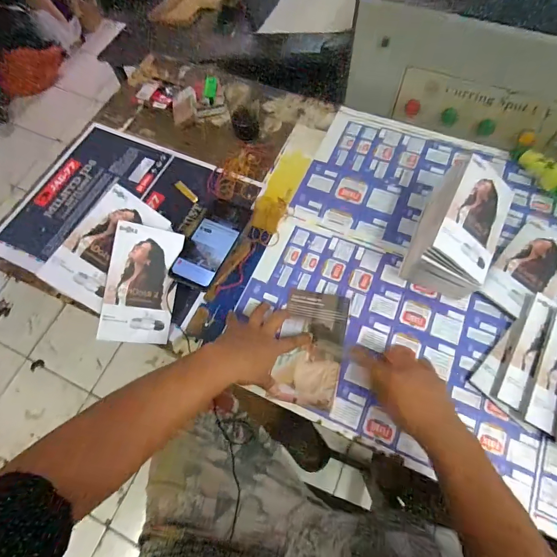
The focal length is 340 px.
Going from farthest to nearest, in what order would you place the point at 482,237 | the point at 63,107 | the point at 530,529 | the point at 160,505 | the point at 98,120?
the point at 63,107 → the point at 98,120 → the point at 482,237 → the point at 160,505 → the point at 530,529

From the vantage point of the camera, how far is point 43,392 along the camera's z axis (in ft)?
4.249

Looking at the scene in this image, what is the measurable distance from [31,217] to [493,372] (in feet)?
2.725

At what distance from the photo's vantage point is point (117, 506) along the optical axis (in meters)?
1.116

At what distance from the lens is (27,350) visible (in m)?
1.327

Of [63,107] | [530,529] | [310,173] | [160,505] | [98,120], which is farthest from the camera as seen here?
[63,107]

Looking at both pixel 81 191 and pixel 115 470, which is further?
pixel 81 191

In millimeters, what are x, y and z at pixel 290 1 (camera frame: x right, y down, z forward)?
(41, -955, 1183)

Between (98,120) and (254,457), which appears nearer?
(254,457)

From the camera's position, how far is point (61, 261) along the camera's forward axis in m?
0.492

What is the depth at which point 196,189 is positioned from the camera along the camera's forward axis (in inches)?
26.32

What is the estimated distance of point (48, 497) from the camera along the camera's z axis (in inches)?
11.23

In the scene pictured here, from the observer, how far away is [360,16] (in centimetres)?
62.5

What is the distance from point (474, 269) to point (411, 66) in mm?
440

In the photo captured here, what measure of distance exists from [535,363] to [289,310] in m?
0.365

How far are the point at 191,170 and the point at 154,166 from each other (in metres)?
0.079

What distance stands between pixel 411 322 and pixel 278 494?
1.048 ft

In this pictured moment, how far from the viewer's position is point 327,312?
0.556 m

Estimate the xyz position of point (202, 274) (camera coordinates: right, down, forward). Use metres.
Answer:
(-0.119, -0.005, 0.535)

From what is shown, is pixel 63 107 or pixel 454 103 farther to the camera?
pixel 63 107

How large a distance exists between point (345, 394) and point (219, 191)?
432mm

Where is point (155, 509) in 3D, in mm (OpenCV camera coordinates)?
(-162, 306, 454)

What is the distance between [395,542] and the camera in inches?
17.04
